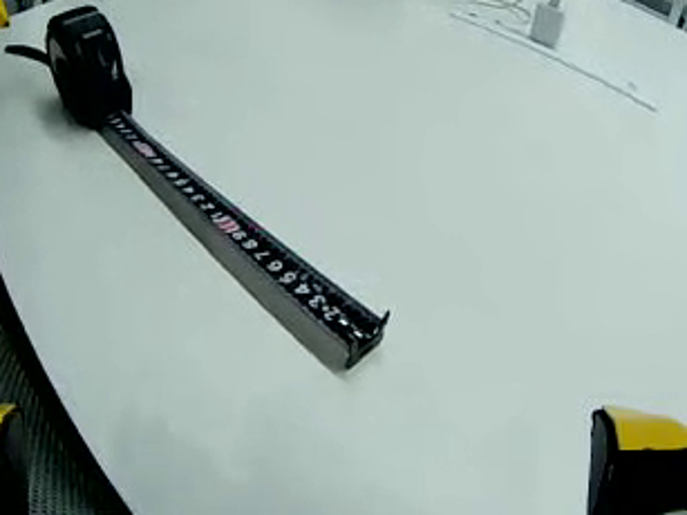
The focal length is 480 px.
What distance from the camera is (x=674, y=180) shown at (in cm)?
35.3

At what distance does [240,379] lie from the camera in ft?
0.677

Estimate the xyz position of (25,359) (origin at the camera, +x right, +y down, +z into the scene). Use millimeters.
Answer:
(-160, 58, 202)

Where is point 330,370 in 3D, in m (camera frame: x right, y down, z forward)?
(-0.005, 0.052, 0.215)

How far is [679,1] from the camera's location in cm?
191.9

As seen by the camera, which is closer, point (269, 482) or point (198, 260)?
point (269, 482)

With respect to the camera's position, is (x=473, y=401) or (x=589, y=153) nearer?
(x=473, y=401)

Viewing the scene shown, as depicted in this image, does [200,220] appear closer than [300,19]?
Yes

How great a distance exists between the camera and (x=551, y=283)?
0.861 ft

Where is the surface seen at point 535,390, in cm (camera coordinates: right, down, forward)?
(9.5, 6.7, 21.5)

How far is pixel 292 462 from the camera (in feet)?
0.602

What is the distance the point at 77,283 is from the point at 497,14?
0.620 m

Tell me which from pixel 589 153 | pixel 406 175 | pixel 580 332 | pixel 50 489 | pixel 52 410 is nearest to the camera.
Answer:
pixel 50 489

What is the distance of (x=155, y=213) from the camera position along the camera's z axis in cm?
26.7

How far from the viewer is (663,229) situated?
1.003 feet

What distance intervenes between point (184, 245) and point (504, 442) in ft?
0.637

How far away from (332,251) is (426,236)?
0.058 meters

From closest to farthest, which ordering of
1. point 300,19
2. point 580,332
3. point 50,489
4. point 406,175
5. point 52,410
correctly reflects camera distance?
point 50,489, point 52,410, point 580,332, point 406,175, point 300,19

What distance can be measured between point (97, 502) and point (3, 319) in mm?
126

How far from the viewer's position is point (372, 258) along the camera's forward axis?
0.862 feet

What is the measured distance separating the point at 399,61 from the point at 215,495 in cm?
40.8

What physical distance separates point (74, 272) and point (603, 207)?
35.2 centimetres

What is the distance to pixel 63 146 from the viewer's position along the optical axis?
30.3cm
